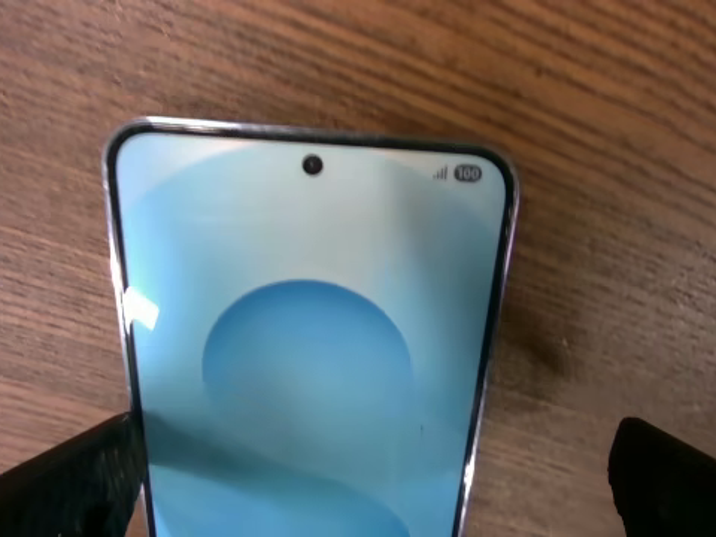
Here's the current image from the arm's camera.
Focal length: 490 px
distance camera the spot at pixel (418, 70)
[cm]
8.4 cm
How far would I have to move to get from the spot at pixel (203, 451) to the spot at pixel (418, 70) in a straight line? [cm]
8.7 cm
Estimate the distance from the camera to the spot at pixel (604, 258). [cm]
9.5 cm
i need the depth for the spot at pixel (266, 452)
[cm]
10.3 cm
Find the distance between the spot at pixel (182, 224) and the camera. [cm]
9.0 cm
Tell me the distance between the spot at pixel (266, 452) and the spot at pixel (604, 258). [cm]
8.1 cm
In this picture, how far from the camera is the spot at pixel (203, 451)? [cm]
10.3 cm
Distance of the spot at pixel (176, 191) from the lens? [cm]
8.8 cm
